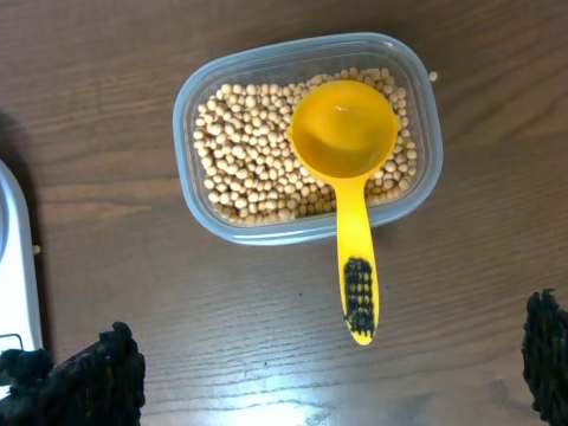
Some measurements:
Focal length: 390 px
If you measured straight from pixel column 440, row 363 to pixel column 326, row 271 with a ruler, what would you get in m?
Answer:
0.115 metres.
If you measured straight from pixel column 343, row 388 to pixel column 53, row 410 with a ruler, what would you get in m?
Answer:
0.261 metres.
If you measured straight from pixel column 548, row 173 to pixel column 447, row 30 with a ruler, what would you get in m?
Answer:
0.140 metres.
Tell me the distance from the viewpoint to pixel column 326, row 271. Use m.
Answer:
0.302 metres.
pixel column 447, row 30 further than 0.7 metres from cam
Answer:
No.
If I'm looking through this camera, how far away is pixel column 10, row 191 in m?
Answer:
0.310 metres.
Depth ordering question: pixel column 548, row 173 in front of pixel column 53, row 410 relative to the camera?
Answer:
No.
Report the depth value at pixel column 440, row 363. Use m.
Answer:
0.289 metres.
